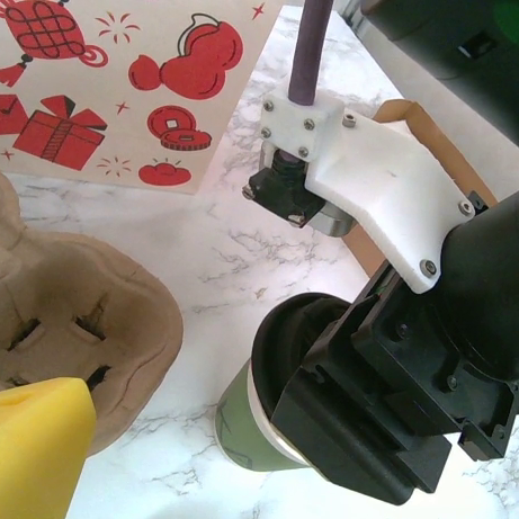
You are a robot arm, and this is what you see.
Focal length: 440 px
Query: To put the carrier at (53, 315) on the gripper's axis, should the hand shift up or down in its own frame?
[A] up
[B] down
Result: [B] down
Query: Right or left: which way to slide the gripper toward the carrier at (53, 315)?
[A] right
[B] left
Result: [B] left
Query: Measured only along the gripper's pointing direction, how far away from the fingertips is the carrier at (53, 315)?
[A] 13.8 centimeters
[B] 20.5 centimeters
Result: [A] 13.8 centimeters
